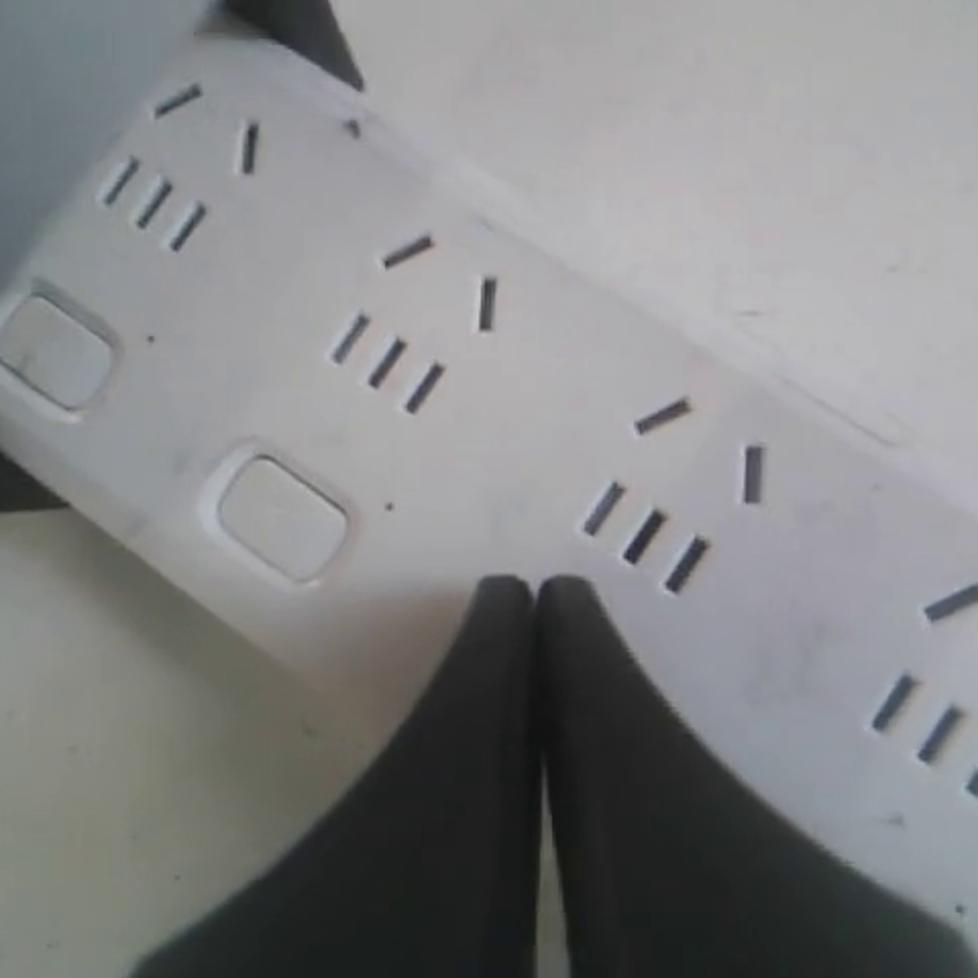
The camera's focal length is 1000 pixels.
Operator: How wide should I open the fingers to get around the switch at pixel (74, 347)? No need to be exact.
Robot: Approx. 0.01 m.
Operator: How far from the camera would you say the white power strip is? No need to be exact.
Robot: Approx. 0.14 m.
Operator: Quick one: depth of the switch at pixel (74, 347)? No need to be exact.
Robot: Approx. 0.14 m.
